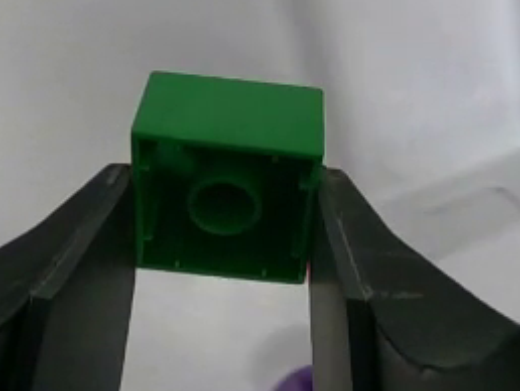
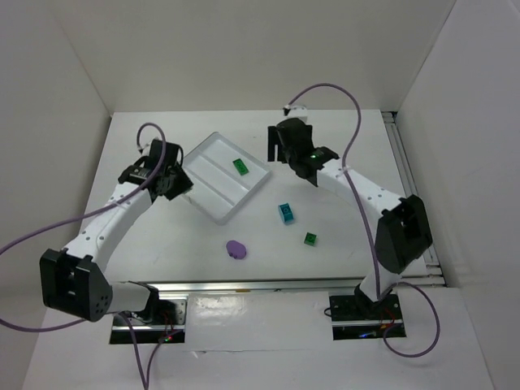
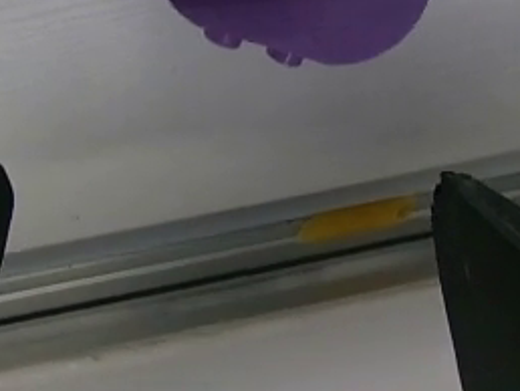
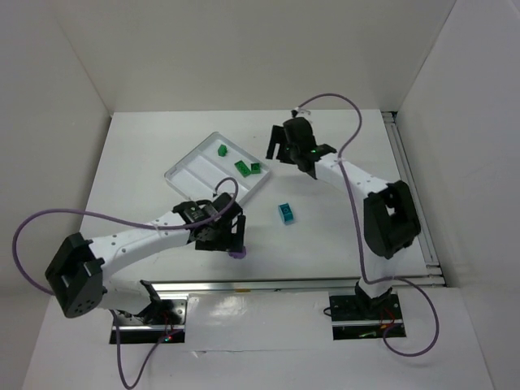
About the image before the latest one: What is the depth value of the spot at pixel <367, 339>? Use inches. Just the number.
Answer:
11.2
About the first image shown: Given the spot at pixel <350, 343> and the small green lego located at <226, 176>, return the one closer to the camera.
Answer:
spot at pixel <350, 343>
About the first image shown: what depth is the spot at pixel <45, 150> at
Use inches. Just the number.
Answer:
10.4
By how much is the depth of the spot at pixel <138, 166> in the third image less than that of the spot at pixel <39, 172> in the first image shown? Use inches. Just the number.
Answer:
1.4
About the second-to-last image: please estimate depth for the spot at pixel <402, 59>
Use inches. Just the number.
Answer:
8.8
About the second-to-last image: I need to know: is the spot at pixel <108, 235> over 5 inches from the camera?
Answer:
yes
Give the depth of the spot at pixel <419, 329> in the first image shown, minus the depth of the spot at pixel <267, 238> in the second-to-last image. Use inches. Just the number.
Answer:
-7.1
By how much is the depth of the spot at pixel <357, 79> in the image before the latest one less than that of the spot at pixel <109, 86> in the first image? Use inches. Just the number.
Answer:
1.4
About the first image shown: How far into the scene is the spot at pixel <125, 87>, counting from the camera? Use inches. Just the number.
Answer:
10.3
